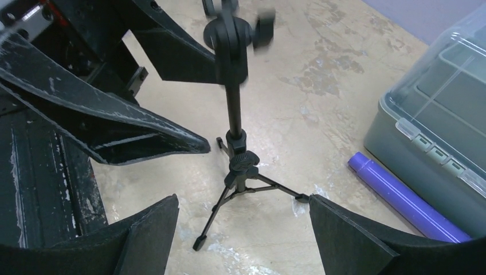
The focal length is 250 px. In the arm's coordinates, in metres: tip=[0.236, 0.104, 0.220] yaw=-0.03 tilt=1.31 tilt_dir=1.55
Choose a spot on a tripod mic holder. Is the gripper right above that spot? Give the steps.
Tripod mic holder: at (230, 34)
Going straight down, the gripper lands at: (246, 255)
Offset right in the picture ≈ -0.006 m
Offset up in the picture ≈ 0.075 m
Picture right, in the arm's axes = (cos(yaw), sin(yaw)) = (cos(-0.03), sin(-0.03)) = (1.000, -0.030)
Picture up, in the arm's axes = (-sin(yaw), cos(yaw)) = (0.030, 1.000)
Move = offset right × picture right + offset up × picture up = -0.006 × (1.000, -0.030) + 0.075 × (0.030, 1.000) = (-0.004, 0.075) m
Target = tip + move = (0.236, 0.104) + (-0.004, 0.075) = (0.232, 0.179) m
Length of the move = √((-0.004)² + 0.075²) = 0.075 m
Lined up (within 0.02 m)? 0.075 ≥ 0.02, so no
